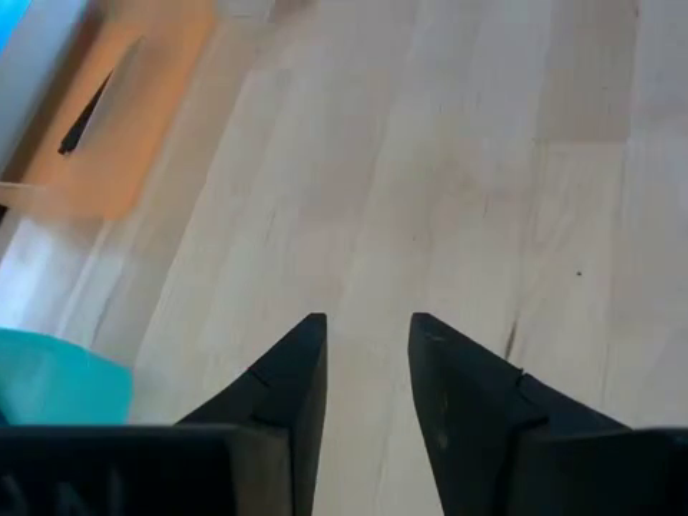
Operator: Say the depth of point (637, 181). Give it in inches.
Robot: Around 9.9 in.
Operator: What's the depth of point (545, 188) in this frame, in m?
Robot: Around 0.267 m.
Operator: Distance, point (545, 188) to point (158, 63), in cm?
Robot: Estimated: 32.9 cm.
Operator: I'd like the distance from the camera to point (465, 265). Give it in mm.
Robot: 265 mm.
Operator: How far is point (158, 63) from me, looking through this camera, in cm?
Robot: Maybe 39.4 cm.
